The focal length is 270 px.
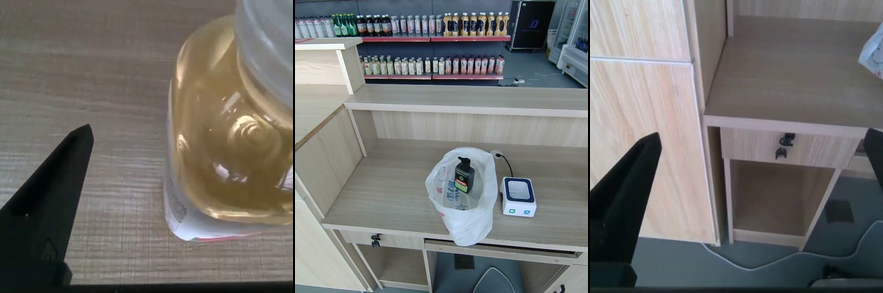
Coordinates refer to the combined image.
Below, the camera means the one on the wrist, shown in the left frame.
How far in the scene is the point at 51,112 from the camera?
22.6 cm

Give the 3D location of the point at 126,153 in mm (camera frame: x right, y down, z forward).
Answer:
(-15, 5, 217)

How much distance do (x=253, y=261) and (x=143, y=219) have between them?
88mm

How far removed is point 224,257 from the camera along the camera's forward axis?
191mm

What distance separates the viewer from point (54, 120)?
223 mm

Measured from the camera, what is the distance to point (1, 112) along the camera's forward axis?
0.223m

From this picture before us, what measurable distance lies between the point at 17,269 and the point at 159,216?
0.470 feet

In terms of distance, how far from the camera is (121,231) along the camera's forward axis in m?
0.197

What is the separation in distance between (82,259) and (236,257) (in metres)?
0.110

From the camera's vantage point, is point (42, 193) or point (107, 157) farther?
point (107, 157)

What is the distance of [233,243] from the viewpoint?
0.195 meters

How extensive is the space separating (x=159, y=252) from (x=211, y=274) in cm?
4.0

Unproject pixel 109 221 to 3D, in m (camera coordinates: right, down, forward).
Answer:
(-0.026, 0.055, 0.199)

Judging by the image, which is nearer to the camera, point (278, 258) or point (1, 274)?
point (1, 274)

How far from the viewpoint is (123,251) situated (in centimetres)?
19.2

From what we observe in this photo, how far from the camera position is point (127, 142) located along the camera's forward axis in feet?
0.721

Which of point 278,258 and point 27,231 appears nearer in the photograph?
point 27,231

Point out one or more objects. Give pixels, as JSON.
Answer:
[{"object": "bottle", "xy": [273, 146]}]
